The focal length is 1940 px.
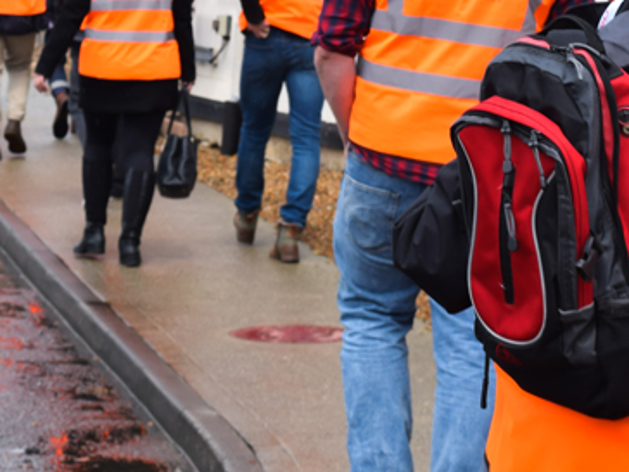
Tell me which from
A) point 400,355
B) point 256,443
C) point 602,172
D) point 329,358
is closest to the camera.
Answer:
point 602,172

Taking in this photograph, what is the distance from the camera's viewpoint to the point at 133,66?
946cm

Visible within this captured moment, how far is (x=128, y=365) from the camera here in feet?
25.5

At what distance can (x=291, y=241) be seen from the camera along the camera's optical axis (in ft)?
32.8

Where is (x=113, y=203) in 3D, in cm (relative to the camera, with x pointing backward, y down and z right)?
(-1184, -20, -122)

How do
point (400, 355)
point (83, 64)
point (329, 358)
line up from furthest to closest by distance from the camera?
point (83, 64)
point (329, 358)
point (400, 355)

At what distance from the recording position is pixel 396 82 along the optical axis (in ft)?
17.7

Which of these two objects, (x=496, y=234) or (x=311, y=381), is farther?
(x=311, y=381)

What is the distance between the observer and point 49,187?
12.4 metres

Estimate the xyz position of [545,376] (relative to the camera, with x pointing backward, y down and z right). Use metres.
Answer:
(-2.93, 0.21, 0.35)

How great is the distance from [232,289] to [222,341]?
113 centimetres

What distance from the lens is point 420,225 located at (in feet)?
10.5

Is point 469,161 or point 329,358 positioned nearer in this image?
point 469,161

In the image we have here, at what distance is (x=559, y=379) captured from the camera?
292cm

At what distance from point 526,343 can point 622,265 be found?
185 mm

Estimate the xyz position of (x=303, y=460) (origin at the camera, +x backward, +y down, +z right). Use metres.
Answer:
(-6.40, 0.73, -0.04)

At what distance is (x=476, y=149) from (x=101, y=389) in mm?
5011

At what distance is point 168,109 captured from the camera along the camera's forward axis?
9689 mm

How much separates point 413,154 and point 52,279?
4.49 metres

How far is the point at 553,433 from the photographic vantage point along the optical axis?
3.05 meters

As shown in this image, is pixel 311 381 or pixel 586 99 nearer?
pixel 586 99

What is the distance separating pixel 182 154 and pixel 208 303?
3.39 ft

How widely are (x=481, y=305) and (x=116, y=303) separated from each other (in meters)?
5.97
